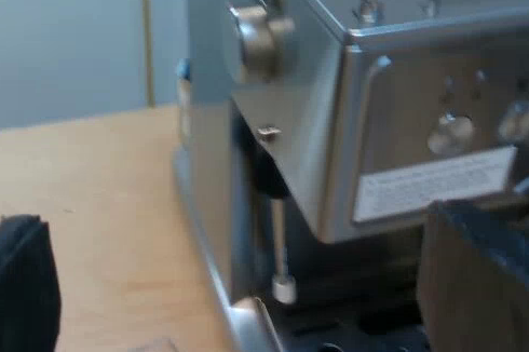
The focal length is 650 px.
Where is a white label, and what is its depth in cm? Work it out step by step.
Position in the image: (392, 192)
Edges: (357, 199), (509, 169)
Size in the image = √((509 − 357)² + (199 − 169)²) = 155 px
Physical size ≈ 6.6 cm
Depth = focal length × physical size / size in the image = 650 × 6.6 / 155 = 27.7 cm
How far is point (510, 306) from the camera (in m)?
0.088
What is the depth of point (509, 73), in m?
0.234
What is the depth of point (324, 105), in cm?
24.7
